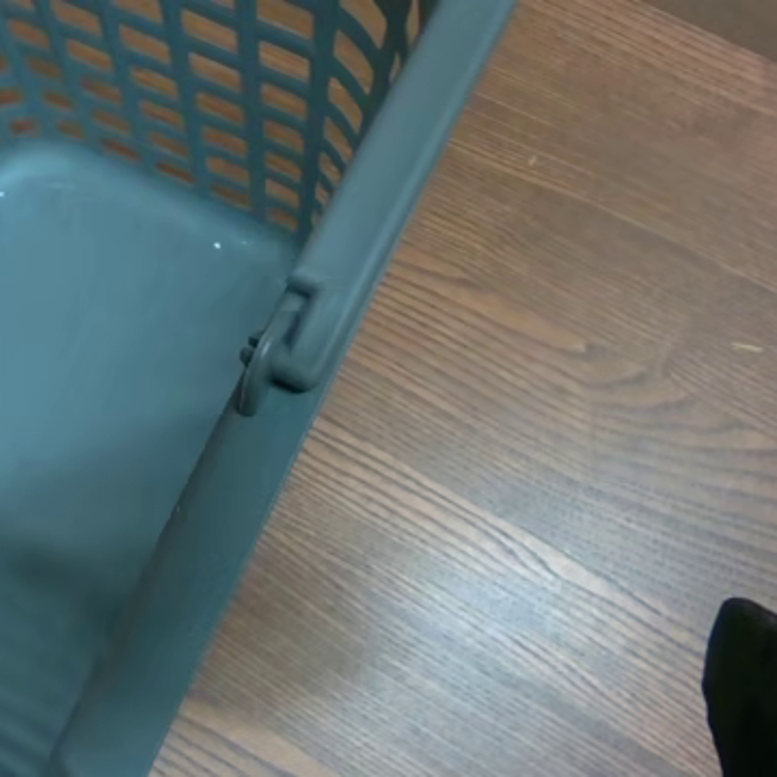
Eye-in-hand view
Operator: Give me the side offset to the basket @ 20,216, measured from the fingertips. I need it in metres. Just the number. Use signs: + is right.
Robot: -0.186
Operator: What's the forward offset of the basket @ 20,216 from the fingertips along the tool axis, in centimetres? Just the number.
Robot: 35.0
